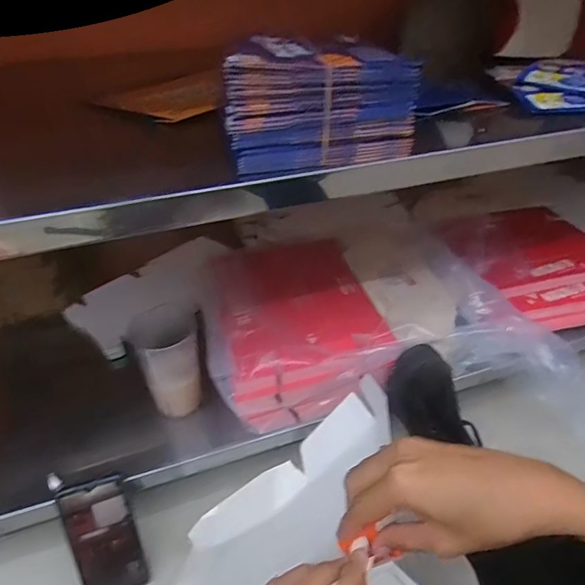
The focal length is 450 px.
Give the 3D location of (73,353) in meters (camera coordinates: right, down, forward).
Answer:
(-0.369, 0.103, 0.757)

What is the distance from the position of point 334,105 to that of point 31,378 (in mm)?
632

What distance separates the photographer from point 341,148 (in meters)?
0.407

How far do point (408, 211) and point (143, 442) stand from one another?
2.151ft

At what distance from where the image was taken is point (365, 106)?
0.391 m

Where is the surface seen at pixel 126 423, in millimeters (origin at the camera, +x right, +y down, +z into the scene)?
(-274, 216, 738)

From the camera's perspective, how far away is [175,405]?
0.592 metres

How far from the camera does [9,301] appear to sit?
74.8 cm

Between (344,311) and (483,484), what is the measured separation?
1.465 feet

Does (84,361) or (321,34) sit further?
(321,34)

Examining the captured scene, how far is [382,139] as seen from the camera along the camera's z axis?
41.1 cm

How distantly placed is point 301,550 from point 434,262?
0.531 meters

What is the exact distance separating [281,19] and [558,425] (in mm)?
1111

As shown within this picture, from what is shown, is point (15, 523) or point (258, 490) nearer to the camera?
point (258, 490)

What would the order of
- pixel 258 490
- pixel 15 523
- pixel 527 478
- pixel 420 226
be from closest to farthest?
1. pixel 527 478
2. pixel 258 490
3. pixel 15 523
4. pixel 420 226

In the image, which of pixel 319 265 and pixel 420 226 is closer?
pixel 319 265

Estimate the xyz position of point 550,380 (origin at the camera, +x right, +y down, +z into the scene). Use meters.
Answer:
(0.416, 0.142, 0.725)

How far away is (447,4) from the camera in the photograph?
89.7cm

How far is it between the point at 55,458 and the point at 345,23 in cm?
110.7

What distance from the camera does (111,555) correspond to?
540 mm

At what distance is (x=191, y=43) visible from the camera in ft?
2.063

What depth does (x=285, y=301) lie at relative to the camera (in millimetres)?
694

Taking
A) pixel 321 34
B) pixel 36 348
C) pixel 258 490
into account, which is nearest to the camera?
pixel 258 490
